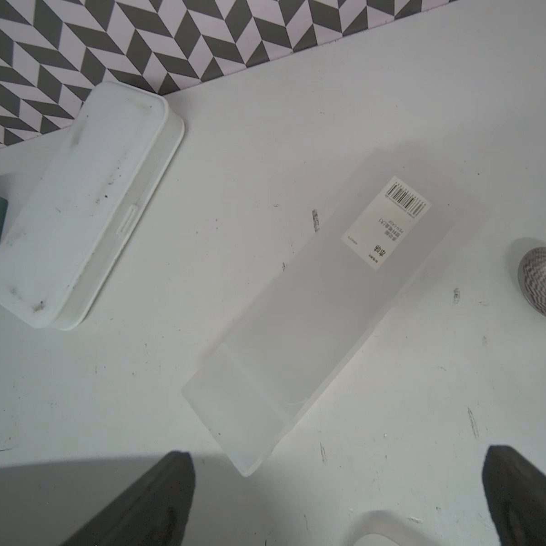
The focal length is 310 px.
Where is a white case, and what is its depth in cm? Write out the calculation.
Position in the image: (61, 247)
Edges: (20, 318), (151, 94)
Size in pixels = sqrt((151 - 20)^2 + (318 - 94)^2) = 259 px
True size ≈ 20.5 cm
Distance from the camera = focal length * true size / size in pixels = 310 * 20.5 / 259 = 24.5 cm
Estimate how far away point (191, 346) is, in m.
0.237
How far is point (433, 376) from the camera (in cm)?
20.1
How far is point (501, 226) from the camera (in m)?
0.215
